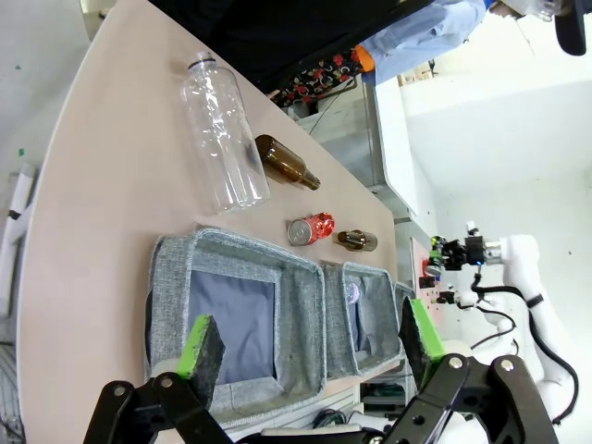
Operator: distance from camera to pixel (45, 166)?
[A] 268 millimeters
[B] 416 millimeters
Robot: A
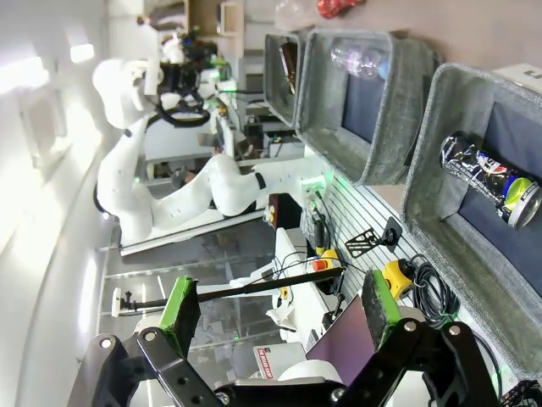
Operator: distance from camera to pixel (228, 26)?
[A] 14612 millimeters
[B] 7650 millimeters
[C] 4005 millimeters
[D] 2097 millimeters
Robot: D
